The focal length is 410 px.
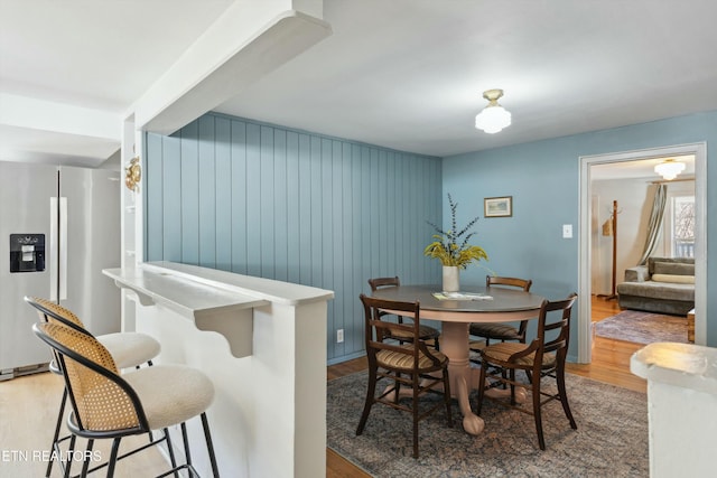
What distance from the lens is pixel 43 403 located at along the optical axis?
2883 mm

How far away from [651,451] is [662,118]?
3.57 m

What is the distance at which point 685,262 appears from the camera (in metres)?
6.42

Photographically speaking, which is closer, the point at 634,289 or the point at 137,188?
the point at 137,188

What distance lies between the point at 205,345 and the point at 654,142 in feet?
12.3

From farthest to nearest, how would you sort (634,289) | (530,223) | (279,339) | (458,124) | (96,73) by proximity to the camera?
(634,289) → (530,223) → (458,124) → (96,73) → (279,339)

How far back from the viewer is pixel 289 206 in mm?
3561

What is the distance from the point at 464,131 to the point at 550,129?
0.75 metres

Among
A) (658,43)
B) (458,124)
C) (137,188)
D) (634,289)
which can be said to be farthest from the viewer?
(634,289)

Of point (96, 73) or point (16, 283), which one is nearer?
point (96, 73)

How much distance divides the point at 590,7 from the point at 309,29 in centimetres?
117

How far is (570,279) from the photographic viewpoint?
3848 millimetres

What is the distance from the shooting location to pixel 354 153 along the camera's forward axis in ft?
13.3

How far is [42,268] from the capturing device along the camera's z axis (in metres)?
3.49

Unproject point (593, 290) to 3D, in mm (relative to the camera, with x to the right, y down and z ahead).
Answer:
(4409, 968, 7637)

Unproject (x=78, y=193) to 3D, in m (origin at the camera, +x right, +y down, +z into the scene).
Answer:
(-2.53, -0.42, 3.68)

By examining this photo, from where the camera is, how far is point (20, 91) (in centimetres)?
269

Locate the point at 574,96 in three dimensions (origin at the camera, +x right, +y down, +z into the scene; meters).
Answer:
(1.44, -0.95, 2.72)

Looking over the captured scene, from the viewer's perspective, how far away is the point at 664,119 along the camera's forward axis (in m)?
3.31

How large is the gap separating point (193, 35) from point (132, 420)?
1661 mm

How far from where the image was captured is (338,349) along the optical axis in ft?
12.8

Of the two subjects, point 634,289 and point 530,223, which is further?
point 634,289

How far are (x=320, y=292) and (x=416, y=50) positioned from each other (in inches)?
54.8
